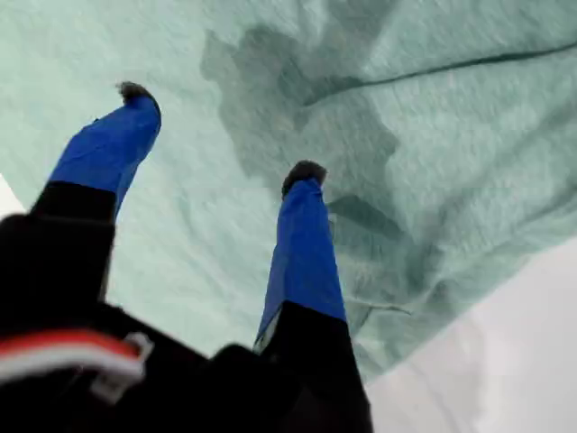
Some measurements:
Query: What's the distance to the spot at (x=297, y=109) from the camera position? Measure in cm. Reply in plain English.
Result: Somewhere near 24 centimetres.
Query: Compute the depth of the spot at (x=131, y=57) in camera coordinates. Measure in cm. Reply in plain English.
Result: 27 centimetres or so.
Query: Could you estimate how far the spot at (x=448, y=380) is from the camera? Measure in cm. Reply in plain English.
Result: Estimated at 28 centimetres.
